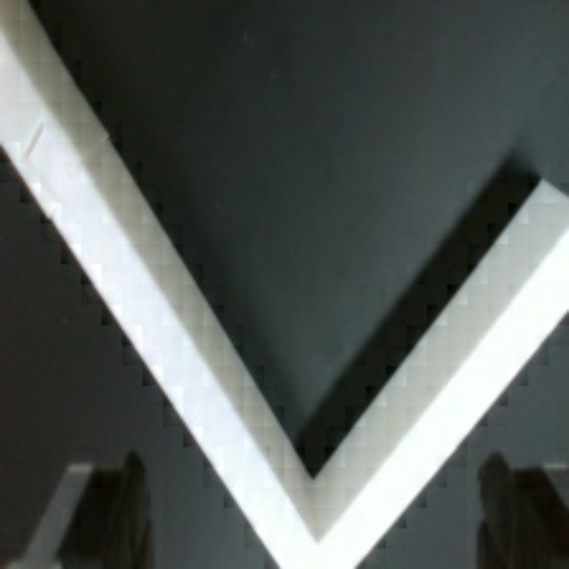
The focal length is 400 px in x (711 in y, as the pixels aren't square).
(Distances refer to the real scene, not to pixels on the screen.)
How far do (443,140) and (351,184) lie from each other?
0.045 meters

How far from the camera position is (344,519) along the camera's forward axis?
8.15 inches

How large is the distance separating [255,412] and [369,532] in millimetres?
69

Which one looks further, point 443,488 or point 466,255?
point 443,488

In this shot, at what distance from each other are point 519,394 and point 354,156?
0.127m

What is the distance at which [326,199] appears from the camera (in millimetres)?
199

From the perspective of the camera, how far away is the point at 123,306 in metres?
0.180

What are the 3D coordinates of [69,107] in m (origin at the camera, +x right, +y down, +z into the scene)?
(-0.095, -0.042, 0.175)

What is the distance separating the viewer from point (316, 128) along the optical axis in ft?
0.629

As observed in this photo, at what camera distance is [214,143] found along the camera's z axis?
0.628 ft

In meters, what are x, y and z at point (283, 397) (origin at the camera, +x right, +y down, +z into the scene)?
(-0.003, 0.036, 0.220)

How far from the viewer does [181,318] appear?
18.3cm

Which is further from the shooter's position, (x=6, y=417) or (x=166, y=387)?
(x=6, y=417)

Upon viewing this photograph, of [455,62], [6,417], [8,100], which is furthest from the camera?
[6,417]

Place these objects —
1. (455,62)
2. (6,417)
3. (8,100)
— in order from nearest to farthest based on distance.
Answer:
(8,100), (455,62), (6,417)

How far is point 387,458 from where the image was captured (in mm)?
201

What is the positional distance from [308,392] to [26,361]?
0.496ft

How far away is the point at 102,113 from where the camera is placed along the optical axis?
0.613 ft

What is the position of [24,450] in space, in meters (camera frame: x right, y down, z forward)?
(-0.148, 0.054, 0.225)

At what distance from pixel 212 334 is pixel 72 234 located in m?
0.066

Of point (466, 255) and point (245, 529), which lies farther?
point (245, 529)

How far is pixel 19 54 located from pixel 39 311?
79 mm

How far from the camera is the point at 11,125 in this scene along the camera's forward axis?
0.164 metres
